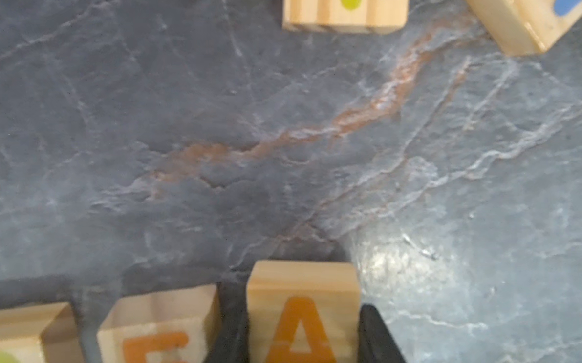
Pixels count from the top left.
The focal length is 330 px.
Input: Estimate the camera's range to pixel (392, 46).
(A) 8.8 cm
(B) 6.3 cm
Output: A
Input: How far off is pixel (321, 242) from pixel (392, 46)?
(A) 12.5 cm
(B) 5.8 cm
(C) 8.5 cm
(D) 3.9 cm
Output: B
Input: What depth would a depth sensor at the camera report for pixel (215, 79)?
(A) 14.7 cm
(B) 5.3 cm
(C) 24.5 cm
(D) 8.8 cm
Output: D
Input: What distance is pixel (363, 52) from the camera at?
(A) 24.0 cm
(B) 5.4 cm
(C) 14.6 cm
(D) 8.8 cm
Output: D
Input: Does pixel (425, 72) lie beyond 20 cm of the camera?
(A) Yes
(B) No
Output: B
